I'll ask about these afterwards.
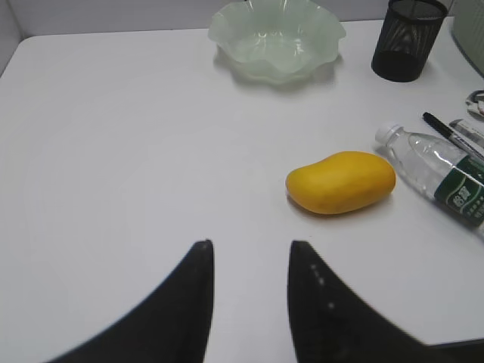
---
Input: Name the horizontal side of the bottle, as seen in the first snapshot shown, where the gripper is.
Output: left
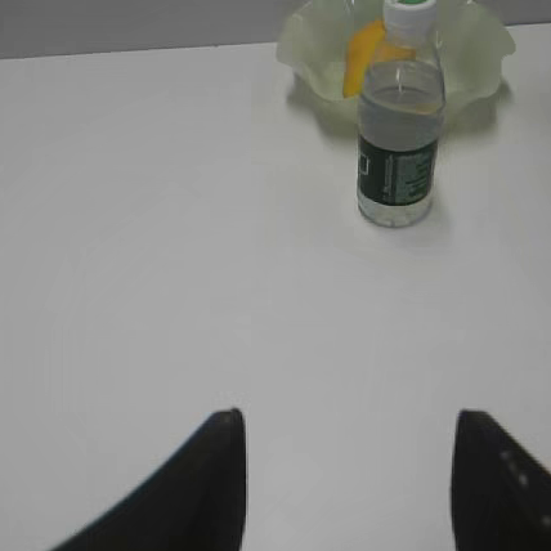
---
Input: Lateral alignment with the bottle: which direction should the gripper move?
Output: right
